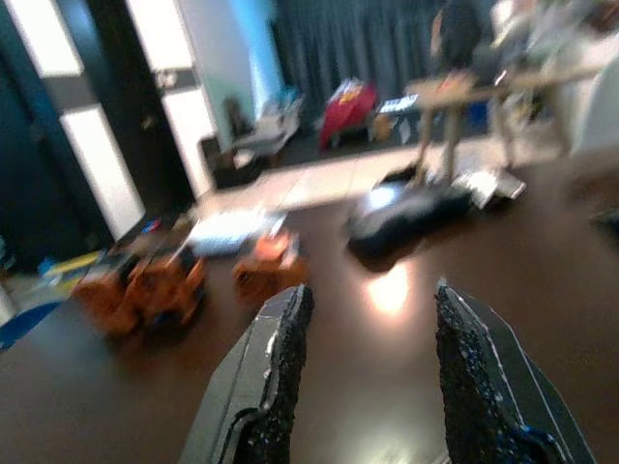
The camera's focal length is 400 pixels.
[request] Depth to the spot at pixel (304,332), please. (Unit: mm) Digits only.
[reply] 102
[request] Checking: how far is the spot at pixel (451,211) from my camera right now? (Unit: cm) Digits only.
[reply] 54.4
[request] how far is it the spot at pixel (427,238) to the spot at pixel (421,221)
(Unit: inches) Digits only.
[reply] 1.0
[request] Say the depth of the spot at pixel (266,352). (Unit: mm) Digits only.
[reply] 80
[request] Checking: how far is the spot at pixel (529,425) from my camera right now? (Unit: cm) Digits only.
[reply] 6.4
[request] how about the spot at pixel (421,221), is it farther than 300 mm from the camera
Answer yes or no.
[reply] yes
